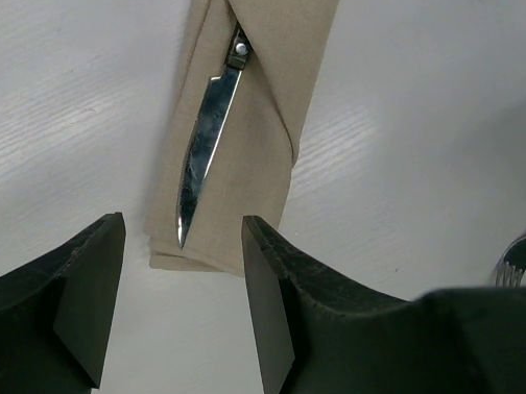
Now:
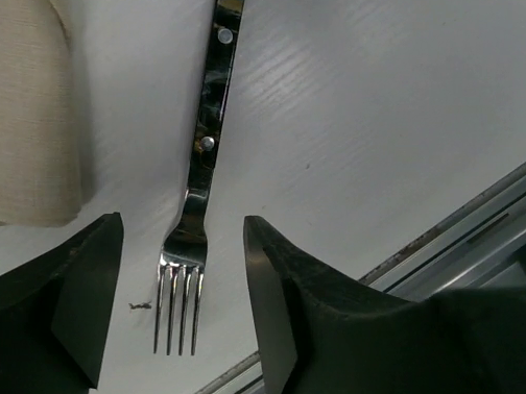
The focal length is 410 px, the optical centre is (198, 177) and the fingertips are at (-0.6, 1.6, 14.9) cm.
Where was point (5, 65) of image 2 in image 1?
[259, 180]
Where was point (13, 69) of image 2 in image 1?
[263, 183]
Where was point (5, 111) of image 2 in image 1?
[247, 204]
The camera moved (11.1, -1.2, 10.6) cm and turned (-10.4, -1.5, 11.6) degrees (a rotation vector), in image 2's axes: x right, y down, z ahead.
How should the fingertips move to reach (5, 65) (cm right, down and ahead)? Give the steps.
Match in image 1: (259, 180)
Lens distortion: small
With the camera's turn undone = (259, 180) rotated by (10.4, 1.5, -11.6) degrees = (263, 91)
Parallax in x = 263 − 5 = 258 px
Pixels from centre = 263 − 198 = 65 px
Depth = (focal length × move right − pixels from centre × move ahead) / parallax = (410 × 11.1 − 65 × 10.6) / 258 = (4551 − 689) / 258 = 3862 / 258 = 15.0 cm
Right of the camera = (x − centre x) × depth / focal length = (5 − 198) × 15.0 / 410 = -7.1 cm
Down from the camera = (y − centre y) × depth / focal length = (65 − 177) × 15.0 / 410 = -4.1 cm
From the fingertips = (right, down, depth) − fingertips = (-7.1, -4.1, 15.0) − (-0.6, 1.6, 14.9) = (-6.5, -5.7, 0.1) cm
Between the fingers? no
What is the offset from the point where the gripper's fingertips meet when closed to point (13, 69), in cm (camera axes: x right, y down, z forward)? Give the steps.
Match in image 1: (263, 183)
Lens distortion: small
With the camera's turn undone = (263, 183) rotated by (10.4, 1.5, -11.6) degrees = (267, 94)
Parallax in x = 267 − 13 = 254 px
Pixels from centre = 267 − 198 = 69 px
Depth = (focal length × move right − pixels from centre × move ahead) / parallax = (410 × 11.1 − 69 × 10.6) / 254 = (4551 − 731.4) / 254 = 3819.6 / 254 = 15.0 cm
Right of the camera = (x − centre x) × depth / focal length = (13 − 198) × 15.0 / 410 = -6.8 cm
Down from the camera = (y − centre y) × depth / focal length = (69 − 177) × 15.0 / 410 = -4.0 cm
From the fingertips = (right, down, depth) − fingertips = (-6.8, -4.0, 15.0) − (-0.6, 1.6, 14.9) = (-6.2, -5.6, 0.1) cm
Between the fingers? no
